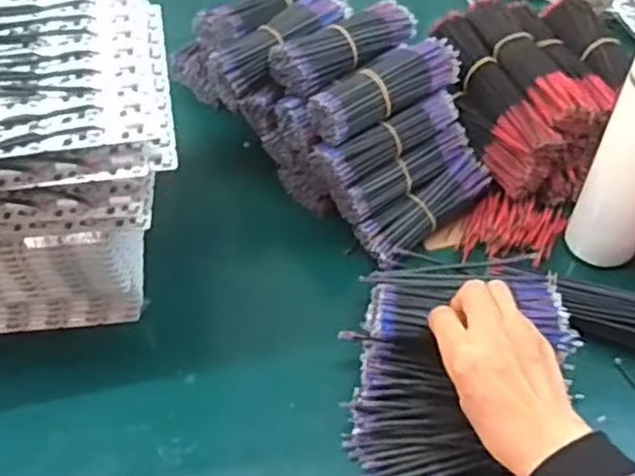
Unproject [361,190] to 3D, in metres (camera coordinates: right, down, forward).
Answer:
(0.039, -0.042, 0.623)

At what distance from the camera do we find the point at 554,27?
727 mm

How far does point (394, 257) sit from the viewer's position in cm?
63.0

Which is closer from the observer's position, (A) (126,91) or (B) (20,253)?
(A) (126,91)

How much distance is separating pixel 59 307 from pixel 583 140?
498mm

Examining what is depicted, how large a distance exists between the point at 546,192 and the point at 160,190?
1.466 ft

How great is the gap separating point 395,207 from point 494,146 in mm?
110

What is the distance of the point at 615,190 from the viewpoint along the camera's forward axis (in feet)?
1.96

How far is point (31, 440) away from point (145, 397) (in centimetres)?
9.3

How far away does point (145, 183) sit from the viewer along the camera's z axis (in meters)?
0.49

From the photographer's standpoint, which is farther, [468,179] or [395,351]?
[468,179]

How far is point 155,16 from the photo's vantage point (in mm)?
551

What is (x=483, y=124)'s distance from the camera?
26.22 inches

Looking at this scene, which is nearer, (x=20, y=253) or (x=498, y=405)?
(x=498, y=405)

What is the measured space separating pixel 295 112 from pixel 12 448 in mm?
371

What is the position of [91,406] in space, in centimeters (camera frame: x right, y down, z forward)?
(-18.8, 14.0, 55.9)

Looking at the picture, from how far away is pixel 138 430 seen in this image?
1.778ft

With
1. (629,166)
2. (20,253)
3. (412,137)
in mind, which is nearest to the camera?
(20,253)

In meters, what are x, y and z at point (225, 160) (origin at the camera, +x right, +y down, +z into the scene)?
(-0.113, -0.094, 0.832)

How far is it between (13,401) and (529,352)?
413 mm

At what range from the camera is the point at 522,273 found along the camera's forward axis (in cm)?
60.0

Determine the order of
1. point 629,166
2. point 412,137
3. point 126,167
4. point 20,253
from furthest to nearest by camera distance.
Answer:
1. point 412,137
2. point 629,166
3. point 20,253
4. point 126,167

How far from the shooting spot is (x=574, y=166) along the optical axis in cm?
65.7
